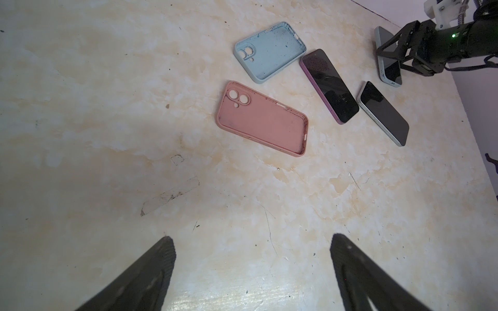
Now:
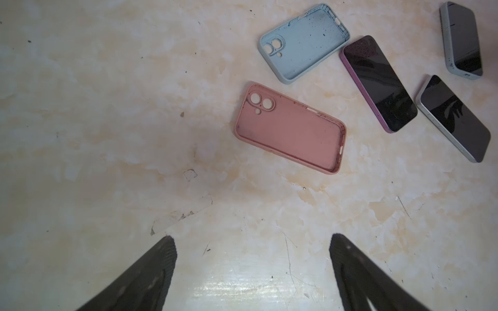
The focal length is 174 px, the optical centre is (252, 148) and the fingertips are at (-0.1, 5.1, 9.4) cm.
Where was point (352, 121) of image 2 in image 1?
[312, 114]
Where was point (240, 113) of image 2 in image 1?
[221, 106]
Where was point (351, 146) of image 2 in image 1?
[313, 134]
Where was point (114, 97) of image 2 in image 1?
[98, 89]
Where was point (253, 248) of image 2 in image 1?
[237, 221]
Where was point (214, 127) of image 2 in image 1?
[198, 118]
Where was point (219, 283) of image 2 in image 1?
[209, 255]
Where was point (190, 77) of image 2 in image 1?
[173, 74]
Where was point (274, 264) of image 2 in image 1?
[257, 234]
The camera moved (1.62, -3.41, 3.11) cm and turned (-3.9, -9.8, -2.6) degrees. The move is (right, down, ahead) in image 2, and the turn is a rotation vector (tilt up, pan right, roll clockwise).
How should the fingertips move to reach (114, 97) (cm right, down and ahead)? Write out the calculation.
Same point in image 1: (98, 89)
Lens distortion: small
With the camera's turn undone = (98, 89) rotated by (3.9, 9.8, 2.6) degrees = (144, 78)
Disparity in x = 144 - 114 = 30 px
Pixels from centre = 144 - 252 = -108 px
Depth = (focal length * move right - pixels from centre * move ahead) / disparity = (174 * 1.62 - (-108) * 3.11) / 30 = (281.88 - (-335.88)) / 30 = 617.76 / 30 = 20.6 cm
Right of the camera ~ -16.4 cm
Down from the camera ~ -5.6 cm
Offset = (right, down, depth) - fingertips = (-16.4, -5.6, 20.6) - (-0.1, 5.1, 9.4) = (-16.3, -10.7, 11.2) cm
Between the fingers? no
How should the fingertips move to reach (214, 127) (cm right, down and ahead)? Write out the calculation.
Same point in image 1: (198, 118)
Lens distortion: small
With the camera's turn undone = (198, 118) rotated by (3.9, 9.8, 2.6) degrees = (230, 105)
Disparity in y = 105 - 127 = -22 px
Pixels from centre = 105 - 148 = -43 px
Depth = (focal length * move down - pixels from centre * move ahead) / disparity = (174 * (-3.41) - (-43) * 3.11) / (-22) = (-593.34 - (-133.73)) / (-22) = -459.61 / (-22) = 20.9 cm
Right of the camera ~ -4.5 cm
Down from the camera ~ -2.3 cm
Offset = (right, down, depth) - fingertips = (-4.5, -2.3, 20.9) - (-0.1, 5.1, 9.4) = (-4.4, -7.4, 11.5) cm
Between the fingers? no
